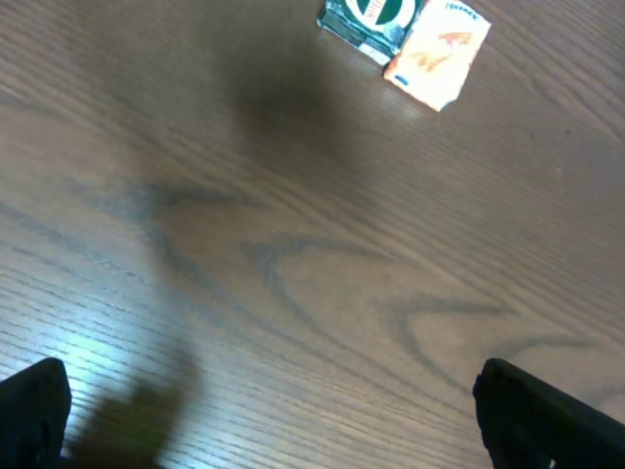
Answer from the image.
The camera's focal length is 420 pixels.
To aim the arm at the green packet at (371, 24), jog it 7.2 cm to the right and 7.6 cm up.
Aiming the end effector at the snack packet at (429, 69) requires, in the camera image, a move up.
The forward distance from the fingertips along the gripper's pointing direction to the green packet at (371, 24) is 25.6 cm.
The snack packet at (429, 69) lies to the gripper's right.
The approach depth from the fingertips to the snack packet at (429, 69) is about 24.8 cm.
